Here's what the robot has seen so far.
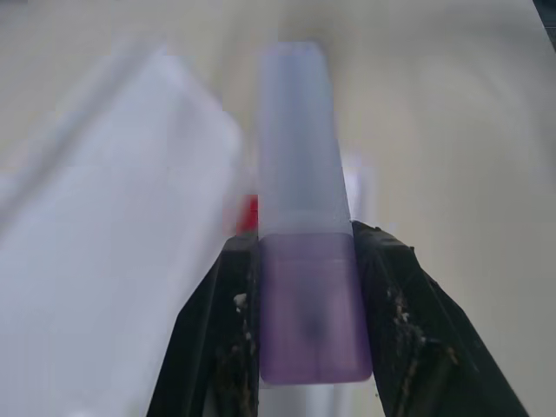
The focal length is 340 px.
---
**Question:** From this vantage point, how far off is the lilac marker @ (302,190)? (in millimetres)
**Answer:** 100

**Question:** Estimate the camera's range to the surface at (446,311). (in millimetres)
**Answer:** 61

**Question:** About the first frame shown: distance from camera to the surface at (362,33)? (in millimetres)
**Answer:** 308

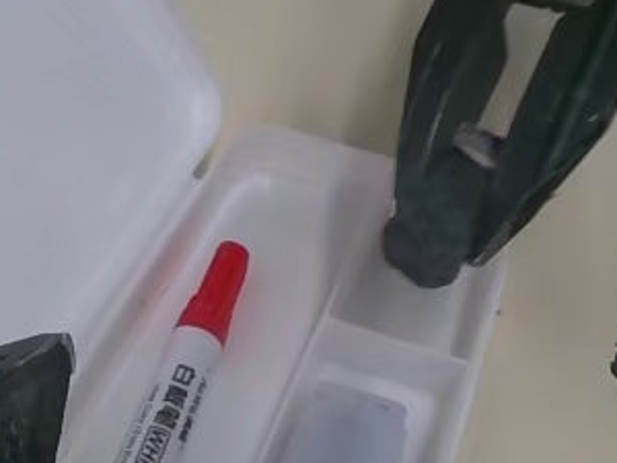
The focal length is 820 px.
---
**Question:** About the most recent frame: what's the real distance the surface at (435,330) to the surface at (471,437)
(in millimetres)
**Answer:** 31

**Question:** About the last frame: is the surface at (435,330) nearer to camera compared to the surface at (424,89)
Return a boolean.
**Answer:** false

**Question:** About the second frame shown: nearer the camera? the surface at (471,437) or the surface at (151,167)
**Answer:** surface at (471,437)

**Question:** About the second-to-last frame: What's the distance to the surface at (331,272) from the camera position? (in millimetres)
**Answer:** 83

